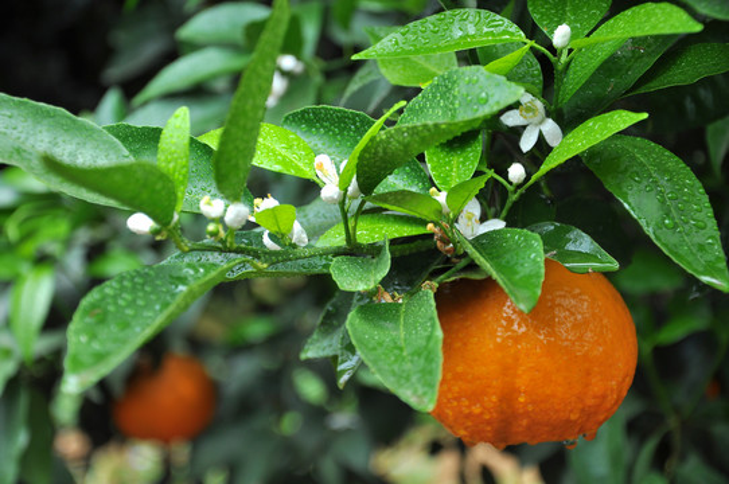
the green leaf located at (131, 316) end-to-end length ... 0.060 metres
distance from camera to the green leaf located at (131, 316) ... 0.318 metres
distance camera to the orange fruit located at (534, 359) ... 0.371 metres
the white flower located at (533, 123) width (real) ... 0.021 metres
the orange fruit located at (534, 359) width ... 0.069 metres
